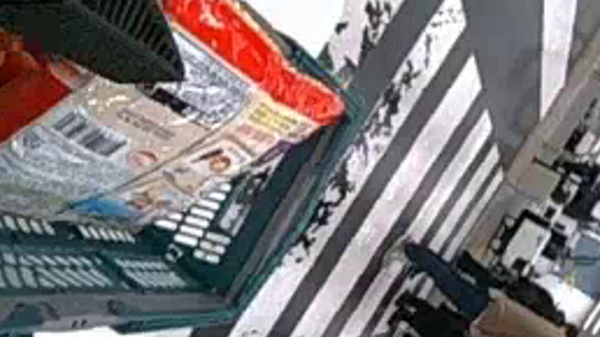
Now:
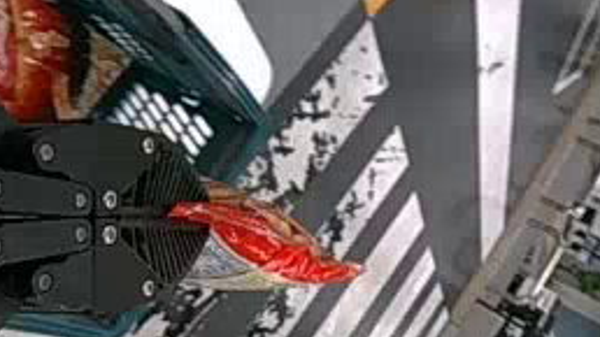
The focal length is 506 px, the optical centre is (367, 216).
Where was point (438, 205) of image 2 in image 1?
[497, 64]
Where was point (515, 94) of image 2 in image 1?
out of view
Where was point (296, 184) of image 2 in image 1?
[351, 60]
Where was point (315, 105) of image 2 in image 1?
out of view
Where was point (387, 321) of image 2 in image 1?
[444, 185]
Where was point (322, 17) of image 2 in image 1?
out of view
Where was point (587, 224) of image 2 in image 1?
out of view
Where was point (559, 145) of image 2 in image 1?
out of view
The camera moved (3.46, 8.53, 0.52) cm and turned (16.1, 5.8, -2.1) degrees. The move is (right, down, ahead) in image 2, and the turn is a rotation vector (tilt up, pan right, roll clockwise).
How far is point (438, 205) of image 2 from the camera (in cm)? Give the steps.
Same point in image 1: (497, 64)
Lens distortion: small
Corrected for the turn = (497, 64) rotated by (-16.1, -5.8, 2.1) degrees = (442, 216)
Shift in y = 216 − 205 = 11 px
Pixels from centre = 216 − 216 = 0 px
Depth = (focal length × move down − pixels from centre × move ahead) / shift = (506 × 8.53 − 0 × 0.52) / 11 = (4316.18 − 0) / 11 = 4316.18 / 11 = 392.4 cm
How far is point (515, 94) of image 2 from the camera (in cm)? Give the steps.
Same point in image 1: out of view, so can't triangulate
Depth by eye ≈ 418.9 cm
